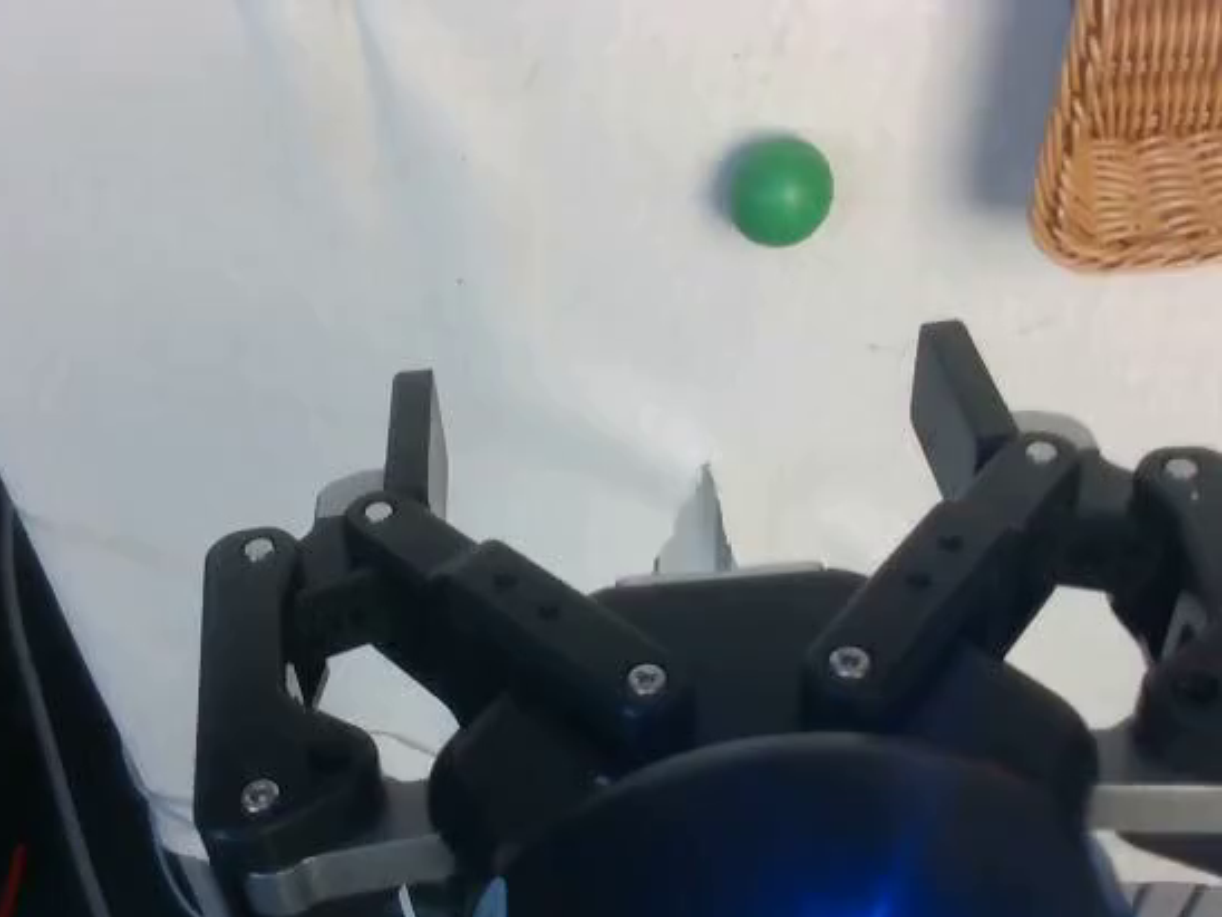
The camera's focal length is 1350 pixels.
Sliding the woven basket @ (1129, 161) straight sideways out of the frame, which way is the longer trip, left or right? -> left
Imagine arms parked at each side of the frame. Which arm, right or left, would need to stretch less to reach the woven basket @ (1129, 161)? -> right
